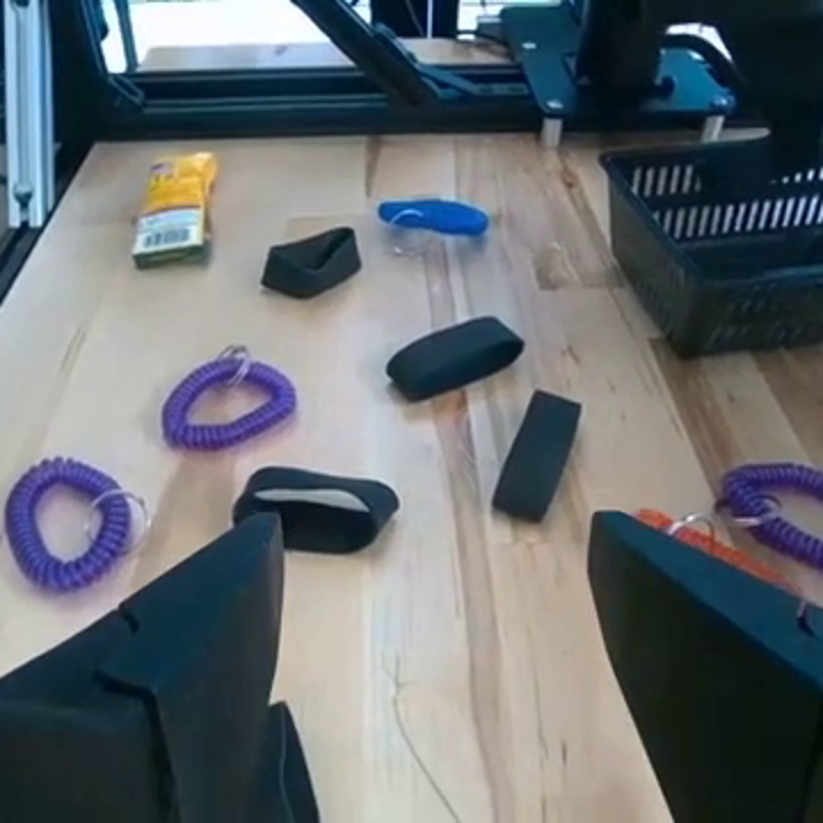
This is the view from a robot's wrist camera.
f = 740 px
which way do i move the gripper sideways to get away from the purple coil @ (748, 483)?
left

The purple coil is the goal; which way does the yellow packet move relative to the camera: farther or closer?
closer

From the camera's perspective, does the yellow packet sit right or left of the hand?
left

